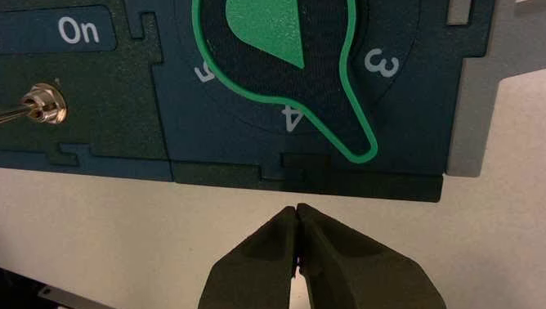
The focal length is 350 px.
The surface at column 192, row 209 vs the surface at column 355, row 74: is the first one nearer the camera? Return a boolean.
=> false
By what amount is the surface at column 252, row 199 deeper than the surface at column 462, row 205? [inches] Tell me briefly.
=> My estimate is 1.4 inches.
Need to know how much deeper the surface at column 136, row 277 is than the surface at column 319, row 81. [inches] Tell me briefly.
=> 8.4 inches farther.
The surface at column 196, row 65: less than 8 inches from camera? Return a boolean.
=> true
